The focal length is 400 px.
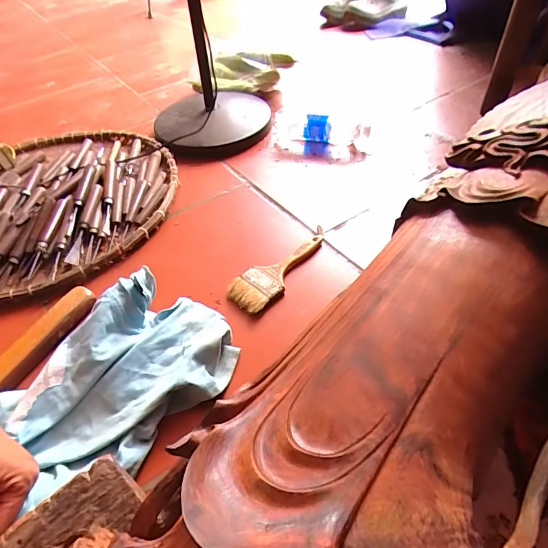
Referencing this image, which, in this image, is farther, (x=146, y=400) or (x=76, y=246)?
(x=76, y=246)

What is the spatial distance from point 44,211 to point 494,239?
0.72m

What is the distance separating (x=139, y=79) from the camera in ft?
4.32

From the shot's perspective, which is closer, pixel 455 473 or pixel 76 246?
pixel 455 473

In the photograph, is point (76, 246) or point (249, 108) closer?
point (76, 246)

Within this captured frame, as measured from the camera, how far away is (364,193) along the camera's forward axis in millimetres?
871

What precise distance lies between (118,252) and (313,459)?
1.713 ft

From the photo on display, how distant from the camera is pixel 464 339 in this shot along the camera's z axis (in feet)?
0.88

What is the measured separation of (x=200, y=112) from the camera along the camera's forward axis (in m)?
0.90

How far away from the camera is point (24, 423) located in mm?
424

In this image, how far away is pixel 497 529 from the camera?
1.183 ft

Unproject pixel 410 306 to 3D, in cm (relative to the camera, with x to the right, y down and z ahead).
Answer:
(9.9, 2.4, 28.9)

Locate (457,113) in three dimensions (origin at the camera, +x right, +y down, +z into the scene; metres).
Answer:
(0.457, -0.400, 0.991)

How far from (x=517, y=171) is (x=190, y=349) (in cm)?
39.2

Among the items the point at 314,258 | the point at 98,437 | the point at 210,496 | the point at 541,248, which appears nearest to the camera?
the point at 210,496

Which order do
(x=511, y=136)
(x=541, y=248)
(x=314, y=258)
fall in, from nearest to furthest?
(x=541, y=248) → (x=511, y=136) → (x=314, y=258)

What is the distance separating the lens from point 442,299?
288 millimetres

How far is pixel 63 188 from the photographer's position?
0.81m

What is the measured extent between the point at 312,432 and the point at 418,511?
68 mm

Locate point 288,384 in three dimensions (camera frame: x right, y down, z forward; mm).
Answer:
(10, 78, 280)

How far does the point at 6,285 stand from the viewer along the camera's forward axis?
0.65 meters

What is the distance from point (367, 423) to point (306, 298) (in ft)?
1.15

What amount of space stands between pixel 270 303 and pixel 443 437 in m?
0.34
